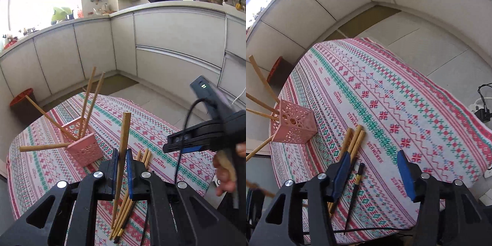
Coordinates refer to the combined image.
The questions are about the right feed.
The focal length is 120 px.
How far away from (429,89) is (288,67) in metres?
1.053

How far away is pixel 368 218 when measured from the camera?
0.535ft

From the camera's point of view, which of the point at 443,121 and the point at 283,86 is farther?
the point at 283,86

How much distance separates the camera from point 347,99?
0.761 ft

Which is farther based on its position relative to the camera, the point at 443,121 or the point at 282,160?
the point at 282,160

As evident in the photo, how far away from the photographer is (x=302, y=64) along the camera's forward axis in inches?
14.52

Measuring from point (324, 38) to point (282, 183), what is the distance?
1204 millimetres

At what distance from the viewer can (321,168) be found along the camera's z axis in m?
0.233

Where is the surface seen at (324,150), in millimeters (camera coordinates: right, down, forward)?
(-99, 59, 237)

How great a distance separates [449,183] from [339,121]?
0.211m

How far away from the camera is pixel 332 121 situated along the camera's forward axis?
240 millimetres

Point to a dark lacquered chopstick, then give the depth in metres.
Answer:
(355,187), 0.184 metres

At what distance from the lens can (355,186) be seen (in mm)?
184

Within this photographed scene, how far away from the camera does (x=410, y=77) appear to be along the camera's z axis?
0.181 metres

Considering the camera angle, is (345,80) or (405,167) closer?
(405,167)

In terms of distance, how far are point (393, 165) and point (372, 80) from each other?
0.513ft

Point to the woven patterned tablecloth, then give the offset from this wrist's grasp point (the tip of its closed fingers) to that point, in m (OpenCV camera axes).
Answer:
[395,106], offset (0.035, -0.067, 0.057)

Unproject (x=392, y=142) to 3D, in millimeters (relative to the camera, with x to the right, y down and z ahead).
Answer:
(37, 30, 177)

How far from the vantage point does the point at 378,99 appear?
0.201m
